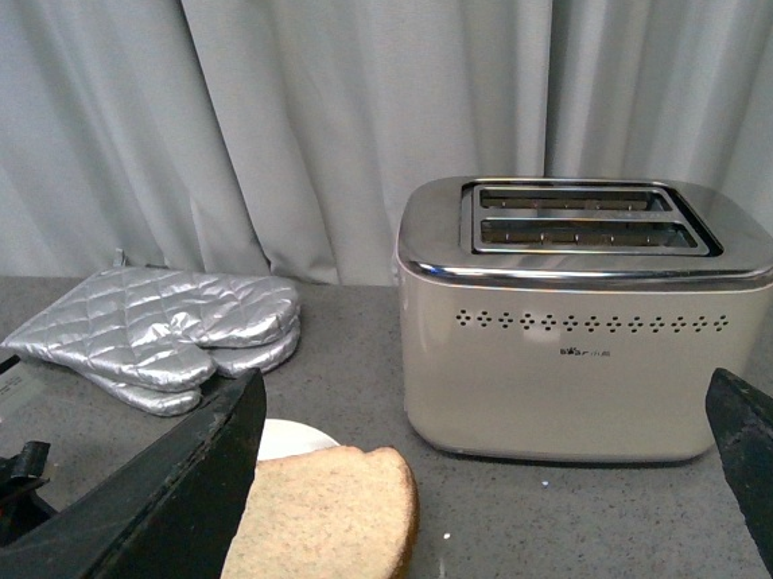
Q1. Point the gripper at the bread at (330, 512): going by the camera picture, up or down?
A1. down

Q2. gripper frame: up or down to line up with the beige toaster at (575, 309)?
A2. down

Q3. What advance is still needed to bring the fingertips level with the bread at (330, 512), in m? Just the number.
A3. 0.147

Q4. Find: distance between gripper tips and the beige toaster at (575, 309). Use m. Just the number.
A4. 0.239

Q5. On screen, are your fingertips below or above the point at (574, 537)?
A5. above

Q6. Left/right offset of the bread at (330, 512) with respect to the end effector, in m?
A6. left by 0.075

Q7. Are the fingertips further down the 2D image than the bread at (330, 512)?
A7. no

